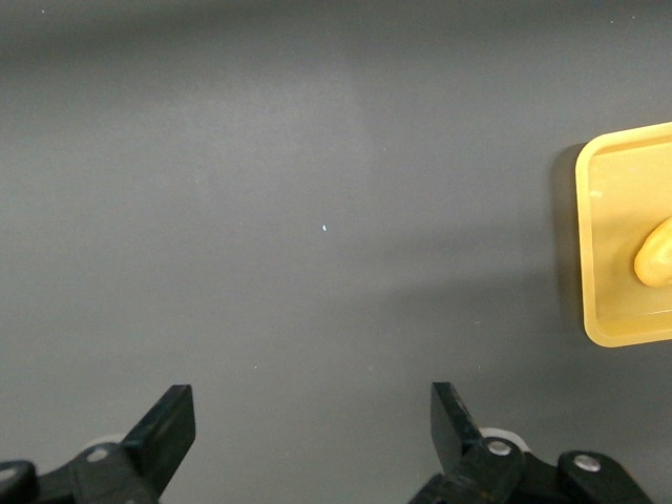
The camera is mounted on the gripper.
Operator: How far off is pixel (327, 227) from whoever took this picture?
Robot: 521 mm
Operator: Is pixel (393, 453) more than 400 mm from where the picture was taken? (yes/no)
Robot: yes
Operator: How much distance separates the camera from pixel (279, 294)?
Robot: 543 mm
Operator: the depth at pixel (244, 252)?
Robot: 532 mm
